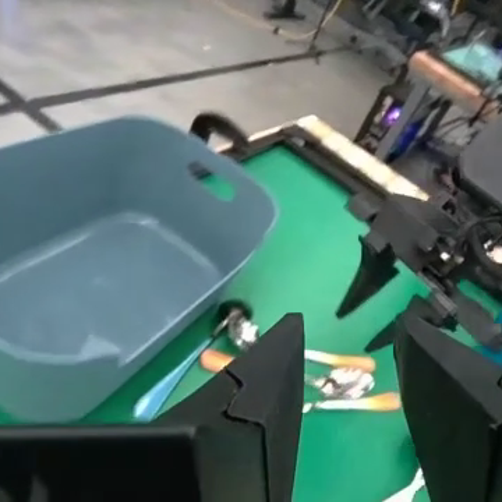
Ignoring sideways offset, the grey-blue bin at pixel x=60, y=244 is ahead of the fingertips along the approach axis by 30.9 cm.
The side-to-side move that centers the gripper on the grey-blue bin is 24.8 cm left.
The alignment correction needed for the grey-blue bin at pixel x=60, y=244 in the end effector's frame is 24.8 cm left and 8.1 cm down.
